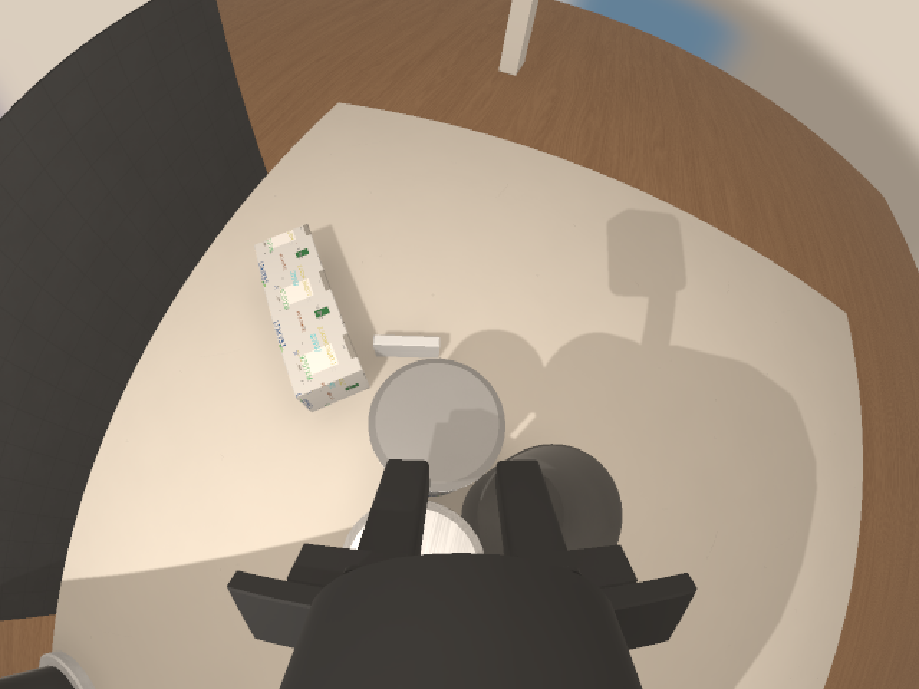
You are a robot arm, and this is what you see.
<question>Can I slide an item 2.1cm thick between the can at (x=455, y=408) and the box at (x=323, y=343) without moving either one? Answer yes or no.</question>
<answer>Yes</answer>
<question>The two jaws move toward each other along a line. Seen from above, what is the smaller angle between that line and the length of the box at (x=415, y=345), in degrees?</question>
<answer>1</answer>
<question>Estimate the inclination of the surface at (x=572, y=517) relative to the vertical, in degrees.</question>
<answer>2</answer>
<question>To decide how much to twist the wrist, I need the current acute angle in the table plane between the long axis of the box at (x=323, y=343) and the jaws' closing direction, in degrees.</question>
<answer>63</answer>
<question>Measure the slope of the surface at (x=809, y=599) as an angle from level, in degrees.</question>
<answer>0</answer>
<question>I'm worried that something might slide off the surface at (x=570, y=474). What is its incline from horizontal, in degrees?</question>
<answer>89</answer>
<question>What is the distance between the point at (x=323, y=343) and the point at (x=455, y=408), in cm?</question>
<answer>13.4</answer>
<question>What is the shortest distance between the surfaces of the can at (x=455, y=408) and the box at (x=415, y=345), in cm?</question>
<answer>4.7</answer>
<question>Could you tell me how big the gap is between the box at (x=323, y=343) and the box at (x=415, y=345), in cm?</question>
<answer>1.5</answer>
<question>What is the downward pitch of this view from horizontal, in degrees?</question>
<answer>66</answer>
